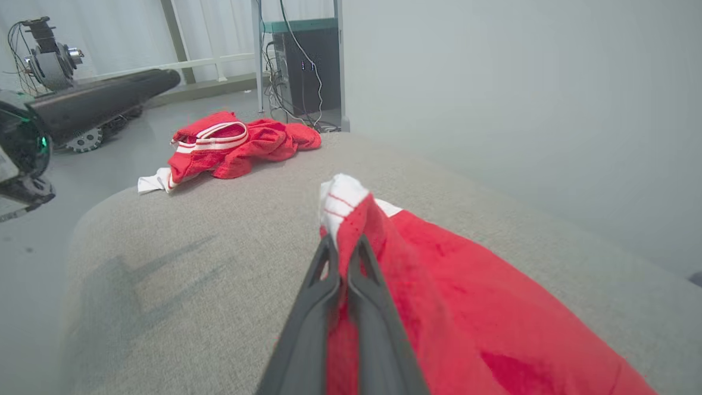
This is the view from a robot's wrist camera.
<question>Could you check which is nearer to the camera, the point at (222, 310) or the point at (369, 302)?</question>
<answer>Going with the point at (369, 302).</answer>
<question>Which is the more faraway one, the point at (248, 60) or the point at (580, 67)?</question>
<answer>The point at (248, 60) is further.</answer>
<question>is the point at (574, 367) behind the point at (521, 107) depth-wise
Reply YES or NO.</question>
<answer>NO</answer>
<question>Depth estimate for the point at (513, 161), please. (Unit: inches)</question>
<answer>That's 25.2 inches.</answer>
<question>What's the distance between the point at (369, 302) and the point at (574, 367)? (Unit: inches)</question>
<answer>Looks like 5.2 inches.</answer>
